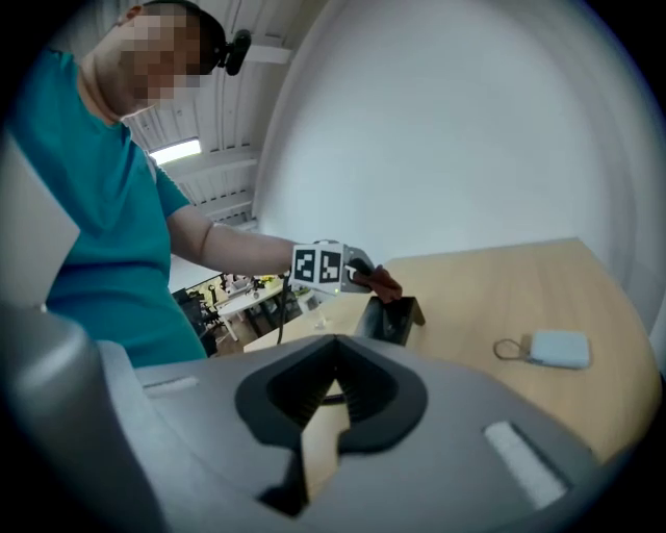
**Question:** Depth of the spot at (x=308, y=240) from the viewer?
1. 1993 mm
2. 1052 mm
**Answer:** 1

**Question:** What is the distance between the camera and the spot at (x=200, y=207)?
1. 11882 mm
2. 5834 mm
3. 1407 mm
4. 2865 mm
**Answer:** 4

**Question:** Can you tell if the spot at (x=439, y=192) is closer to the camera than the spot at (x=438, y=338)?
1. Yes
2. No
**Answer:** 2

